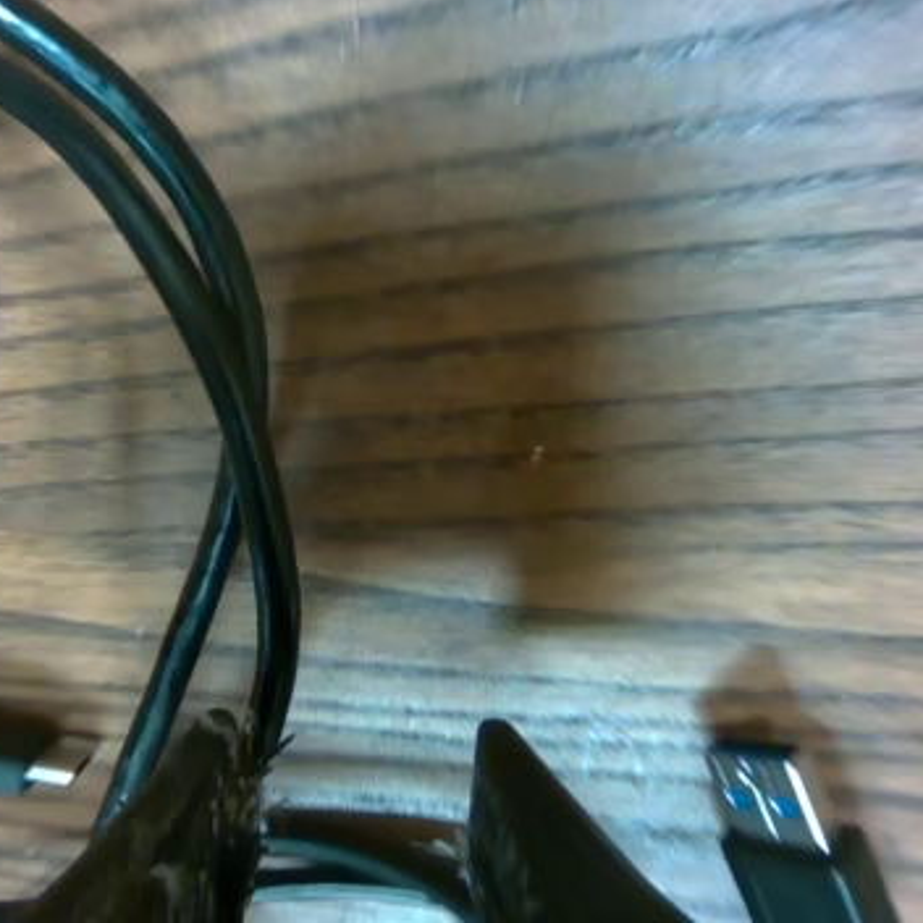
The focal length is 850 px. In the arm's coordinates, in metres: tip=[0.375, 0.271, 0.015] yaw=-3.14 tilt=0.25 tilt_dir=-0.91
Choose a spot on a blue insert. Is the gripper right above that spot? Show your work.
Blue insert: pixel (769, 798)
Spot straight below the gripper: (397, 665)
Gap right in the image: about 0.046 m
Gap up in the image: about -0.008 m
Image right, in the arm's axes = (cos(yaw), sin(yaw)) = (cos(-3.14), sin(-3.14)) = (-1.000, -0.002)
Image up, in the arm's axes = (-sin(yaw), cos(yaw)) = (0.002, -1.000)
Move = gap right * image right + gap up * image up = 0.046 * (-1.000, -0.002) + (-0.008) * (0.002, -1.000) = (-0.046, 0.008) m
Goal = tip + move = (0.375, 0.271) + (-0.046, 0.008) = (0.329, 0.279) m
Distance to move = sqrt((-0.046)^2 + 0.008^2) = 0.047 m
Lined up (within 0.02 m)? 0.047 >= 0.02, so no
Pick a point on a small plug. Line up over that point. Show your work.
Small plug: pixel (40, 761)
Spot straight below the gripper: (397, 665)
Gap right in the image: about -0.055 m
Gap up in the image: about -0.021 m
Image right, in the arm's axes = (cos(yaw), sin(yaw)) = (cos(-3.14), sin(-3.14)) = (-1.000, -0.002)
Image up, in the arm's axes = (-sin(yaw), cos(yaw)) = (0.002, -1.000)
Move = gap right * image right + gap up * image up = -0.055 * (-1.000, -0.002) + (-0.021) * (0.002, -1.000) = (0.055, 0.021) m
Goal = tip + move = (0.375, 0.271) + (0.055, 0.021) = (0.430, 0.292) m
Distance to move = sqrt(0.055^2 + 0.021^2) = 0.059 m
Lined up already (within 0.02 m)? 0.059 >= 0.02, so no
